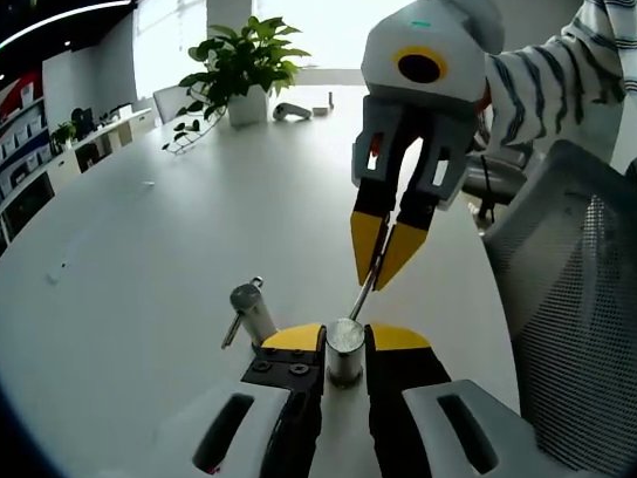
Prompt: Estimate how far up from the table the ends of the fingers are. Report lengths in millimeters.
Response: The drop is 65 millimeters.

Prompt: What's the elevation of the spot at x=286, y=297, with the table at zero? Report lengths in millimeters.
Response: It's 0 millimeters up.

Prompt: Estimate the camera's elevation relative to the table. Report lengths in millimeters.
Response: The camera is at 179 millimeters.

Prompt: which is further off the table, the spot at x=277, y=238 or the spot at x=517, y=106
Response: The spot at x=517, y=106 is higher.

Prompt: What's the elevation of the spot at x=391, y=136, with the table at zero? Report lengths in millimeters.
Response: Its height is 132 millimeters.

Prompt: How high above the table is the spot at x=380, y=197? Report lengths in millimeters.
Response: Its height is 99 millimeters.

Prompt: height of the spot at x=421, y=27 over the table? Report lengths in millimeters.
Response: It's 202 millimeters up.

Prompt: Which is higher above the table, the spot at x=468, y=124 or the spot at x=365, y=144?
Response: The spot at x=468, y=124 is higher.

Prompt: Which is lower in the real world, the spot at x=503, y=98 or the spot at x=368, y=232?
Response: The spot at x=368, y=232 is lower.

